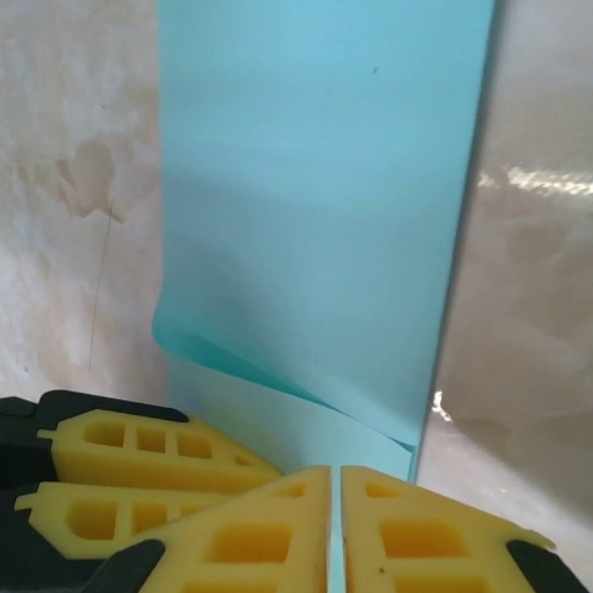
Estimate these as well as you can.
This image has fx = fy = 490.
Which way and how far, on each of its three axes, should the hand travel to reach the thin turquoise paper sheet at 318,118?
The gripper-frame move from the fingertips to the thin turquoise paper sheet at 318,118 is 0.4cm to the left, 6.2cm up and 4.7cm forward.
